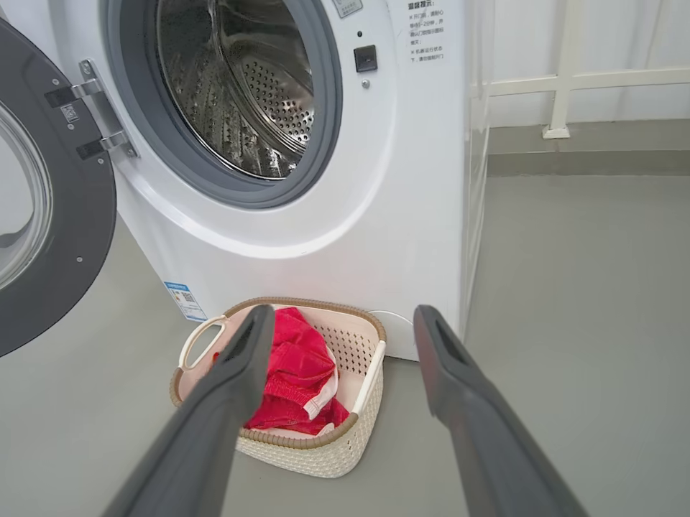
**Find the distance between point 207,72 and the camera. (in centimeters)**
Estimated at 67.1 centimeters.

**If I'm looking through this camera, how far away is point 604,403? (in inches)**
19.3 inches, roughly.

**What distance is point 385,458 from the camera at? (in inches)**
That's 18.9 inches.

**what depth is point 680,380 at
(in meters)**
Roughly 0.497 meters.

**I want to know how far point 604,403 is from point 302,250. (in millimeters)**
Best guess: 469 millimeters.

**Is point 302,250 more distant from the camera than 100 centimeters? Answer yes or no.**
No.

